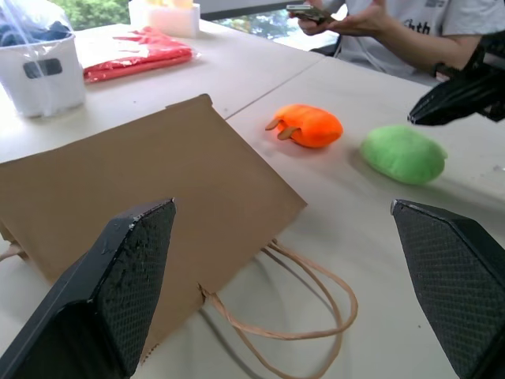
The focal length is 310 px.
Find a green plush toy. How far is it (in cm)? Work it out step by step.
Location: (397, 150)
Edge pixels: (369, 133), (437, 175)
Size in the image = √((437 - 369)² + (175 - 133)²) = 80 px
True size ≈ 9.0 cm
Depth = focal length · true size / size in the image = 310 · 9.0 / 80 = 34.9 cm
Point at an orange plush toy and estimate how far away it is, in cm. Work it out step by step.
Location: (311, 126)
Edge pixels: (274, 117), (341, 135)
Size in the image = √((341 - 274)² + (135 - 117)²) = 69 px
True size ≈ 8.5 cm
Depth = focal length · true size / size in the image = 310 · 8.5 / 69 = 38.2 cm
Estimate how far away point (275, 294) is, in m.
0.233
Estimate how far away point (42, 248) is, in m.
0.181
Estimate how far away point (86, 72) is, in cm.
46.6
